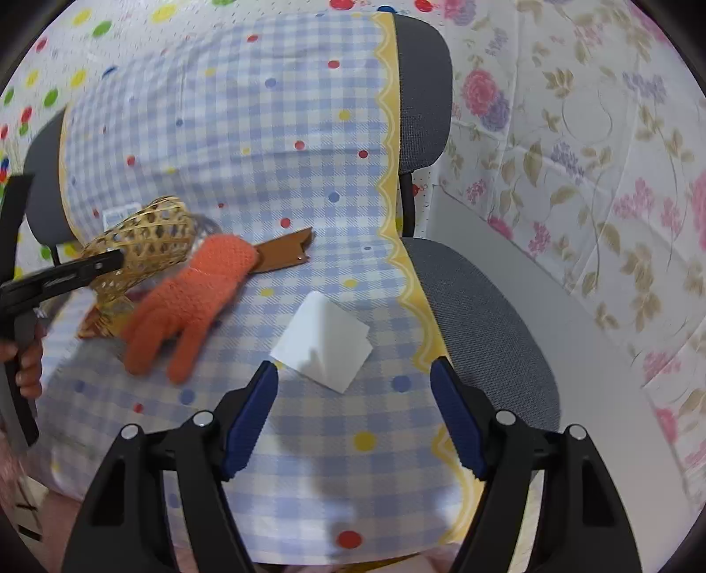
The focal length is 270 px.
Input: Can you tell how far the orange knit glove at (190,300) is from the camera?
(A) 74.6 cm (B) 40.4 cm (C) 21.9 cm
Output: (C) 21.9 cm
Input: dist the orange knit glove at (190,300) to the white folded paper at (321,339)?
(A) 4.4 cm (B) 6.3 cm (C) 13.0 cm (D) 9.0 cm
Output: (C) 13.0 cm
Input: How far is the point at (348,169) located from the brown scrap at (287,255)?
(A) 8.3 cm (B) 14.2 cm (C) 4.9 cm
Output: (B) 14.2 cm
Input: What distance is the brown scrap at (287,255) from the camera at?
(A) 31.9 cm (B) 22.1 cm
Output: (A) 31.9 cm
Input: How far away from the viewer does the white folded paper at (321,339) sit?
(A) 20.4 cm (B) 43.4 cm
Output: (A) 20.4 cm
